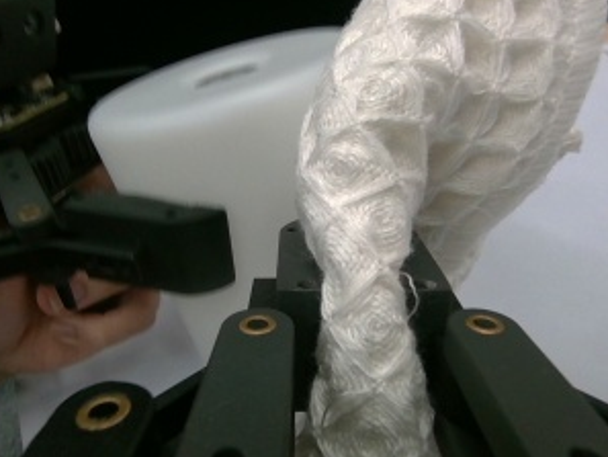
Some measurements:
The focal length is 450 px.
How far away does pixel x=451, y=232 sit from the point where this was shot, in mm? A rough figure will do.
110 millimetres.
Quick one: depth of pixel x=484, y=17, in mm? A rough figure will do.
79 millimetres.
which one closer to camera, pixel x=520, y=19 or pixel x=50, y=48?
Pixel x=520, y=19.
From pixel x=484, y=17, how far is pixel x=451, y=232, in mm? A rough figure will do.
50 millimetres.
